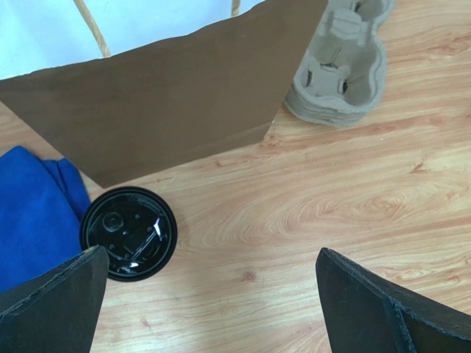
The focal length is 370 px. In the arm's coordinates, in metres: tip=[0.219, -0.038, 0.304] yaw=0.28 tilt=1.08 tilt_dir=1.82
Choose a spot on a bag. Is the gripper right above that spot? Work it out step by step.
Bag: pixel (160, 104)
Going straight down, the gripper lands at: (198, 277)
Offset right in the picture ≈ -0.032 m
Offset up in the picture ≈ 0.119 m
Picture right, in the arm's axes = (cos(yaw), sin(yaw)) = (cos(0.28), sin(0.28)) = (0.961, 0.276)
Picture up, in the arm's axes = (-sin(yaw), cos(yaw)) = (-0.276, 0.961)
Move = offset right × picture right + offset up × picture up = -0.032 × (0.961, 0.276) + 0.119 × (-0.276, 0.961) = (-0.064, 0.106) m
Goal = tip + move = (0.219, -0.038) + (-0.064, 0.106) = (0.155, 0.068) m
Distance to move = √((-0.064)² + 0.106²) = 0.124 m
Lined up (within 0.02 m)? 0.124 ≥ 0.02, so no
